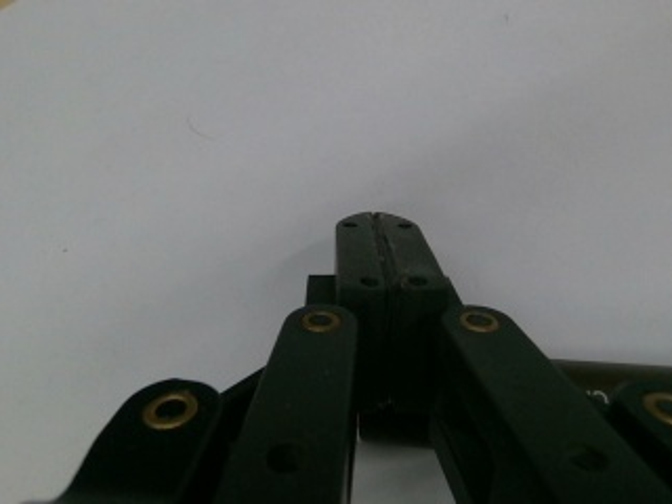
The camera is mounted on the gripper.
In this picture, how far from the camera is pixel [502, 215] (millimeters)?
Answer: roughly 113 mm
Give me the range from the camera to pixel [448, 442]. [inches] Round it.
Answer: roughly 3 in
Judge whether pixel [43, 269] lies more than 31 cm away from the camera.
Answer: nope
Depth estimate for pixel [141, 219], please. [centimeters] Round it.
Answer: roughly 14 cm
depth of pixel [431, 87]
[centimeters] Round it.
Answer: roughly 13 cm
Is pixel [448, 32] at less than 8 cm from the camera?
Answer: nope
